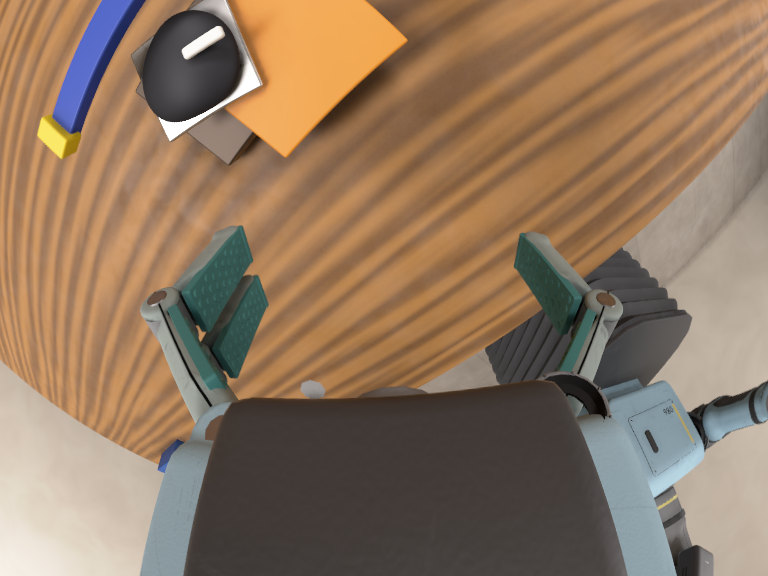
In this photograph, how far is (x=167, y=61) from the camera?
4.17 inches

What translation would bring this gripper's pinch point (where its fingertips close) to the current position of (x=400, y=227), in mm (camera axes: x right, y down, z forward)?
(15, -45, 160)

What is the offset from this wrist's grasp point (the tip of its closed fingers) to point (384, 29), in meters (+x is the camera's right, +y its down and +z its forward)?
(-0.001, -0.139, 0.002)

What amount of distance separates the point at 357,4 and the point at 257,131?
0.102 meters

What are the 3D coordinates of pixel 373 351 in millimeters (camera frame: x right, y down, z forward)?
(-14, 85, 401)

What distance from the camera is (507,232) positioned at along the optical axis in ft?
0.996

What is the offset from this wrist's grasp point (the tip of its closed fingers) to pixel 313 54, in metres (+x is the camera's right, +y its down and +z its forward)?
(-0.043, -0.125, 0.008)

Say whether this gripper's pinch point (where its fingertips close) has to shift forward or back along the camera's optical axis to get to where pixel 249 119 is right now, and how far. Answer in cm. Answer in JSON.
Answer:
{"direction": "forward", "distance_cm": 2.8}

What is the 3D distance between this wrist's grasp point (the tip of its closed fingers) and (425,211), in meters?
0.167

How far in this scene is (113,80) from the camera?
156mm

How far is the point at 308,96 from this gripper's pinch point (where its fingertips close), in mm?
116

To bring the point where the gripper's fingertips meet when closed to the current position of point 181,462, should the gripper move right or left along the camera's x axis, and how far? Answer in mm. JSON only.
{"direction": "left", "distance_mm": 34}

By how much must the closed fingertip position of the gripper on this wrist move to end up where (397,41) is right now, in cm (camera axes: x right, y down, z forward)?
(0.7, -13.3, 0.7)

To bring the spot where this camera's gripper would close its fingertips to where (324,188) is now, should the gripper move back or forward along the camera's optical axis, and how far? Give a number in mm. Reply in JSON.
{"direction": "forward", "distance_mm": 128}

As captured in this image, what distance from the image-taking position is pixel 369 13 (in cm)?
12.7

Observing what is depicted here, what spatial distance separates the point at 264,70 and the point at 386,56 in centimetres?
7.5

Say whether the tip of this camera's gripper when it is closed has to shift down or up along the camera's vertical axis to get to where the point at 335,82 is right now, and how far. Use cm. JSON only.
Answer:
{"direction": "up", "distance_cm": 11.0}

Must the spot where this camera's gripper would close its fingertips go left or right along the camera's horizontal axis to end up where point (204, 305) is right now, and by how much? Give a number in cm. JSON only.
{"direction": "left", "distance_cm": 6.1}

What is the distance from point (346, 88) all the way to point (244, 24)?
0.080 m

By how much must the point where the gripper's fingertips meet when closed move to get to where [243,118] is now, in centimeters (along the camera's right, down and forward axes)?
(-9.1, -9.4, 2.7)
